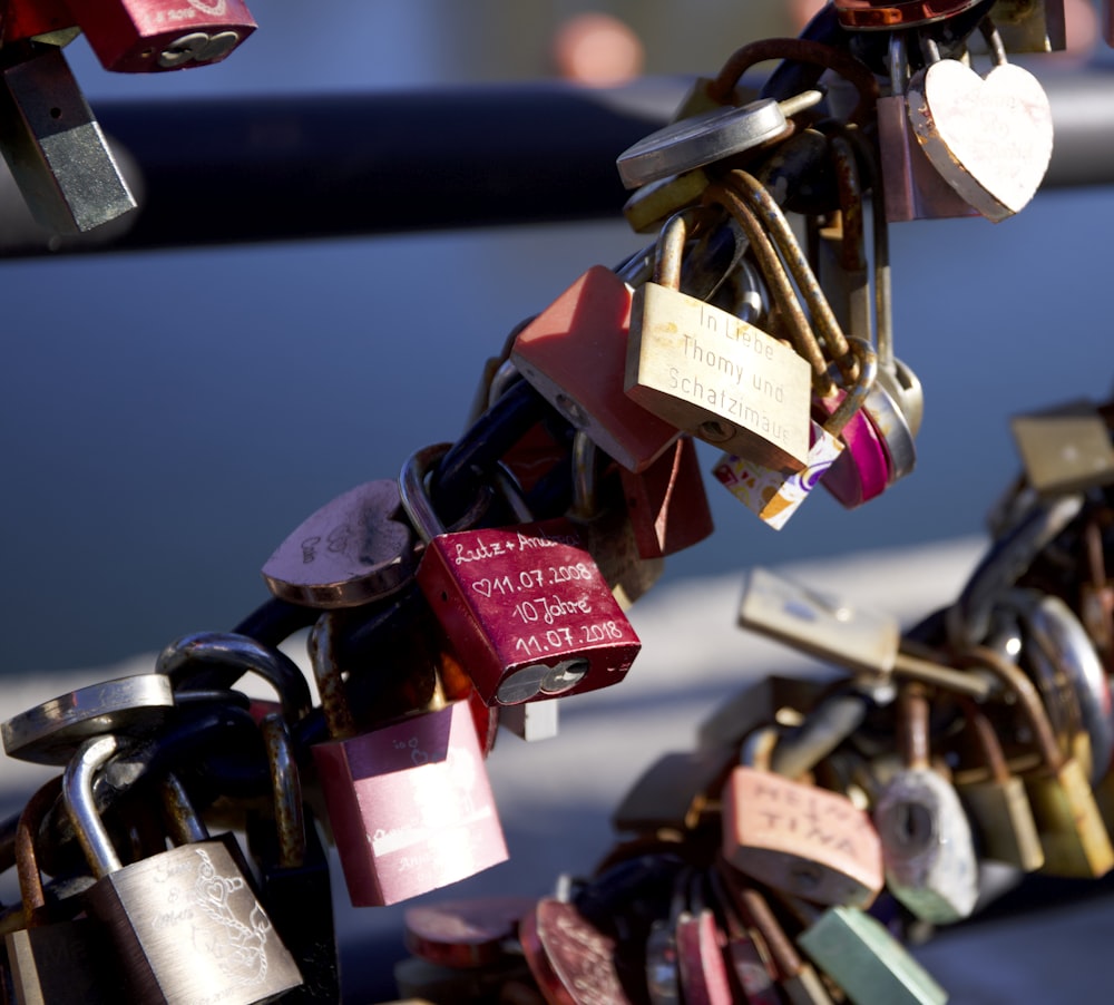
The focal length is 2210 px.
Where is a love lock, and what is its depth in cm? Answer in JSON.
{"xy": [983, 128], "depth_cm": 48.9}
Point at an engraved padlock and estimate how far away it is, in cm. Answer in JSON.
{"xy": [402, 792], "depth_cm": 49.5}
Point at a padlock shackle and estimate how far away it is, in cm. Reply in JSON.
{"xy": [775, 283], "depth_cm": 48.3}
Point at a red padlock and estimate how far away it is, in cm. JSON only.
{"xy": [519, 602], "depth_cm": 47.0}
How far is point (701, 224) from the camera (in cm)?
49.8
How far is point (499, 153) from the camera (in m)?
0.695
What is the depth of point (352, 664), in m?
0.501
